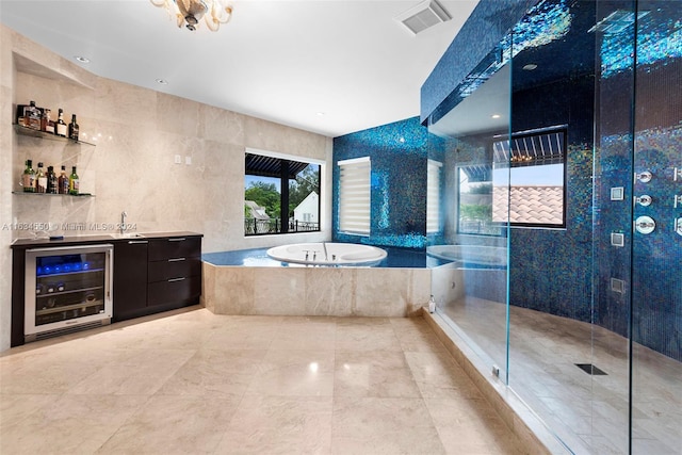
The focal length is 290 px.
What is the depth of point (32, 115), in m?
2.715
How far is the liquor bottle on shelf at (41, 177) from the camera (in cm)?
284.8
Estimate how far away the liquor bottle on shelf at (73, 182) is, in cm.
309.2
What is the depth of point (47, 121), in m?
2.816
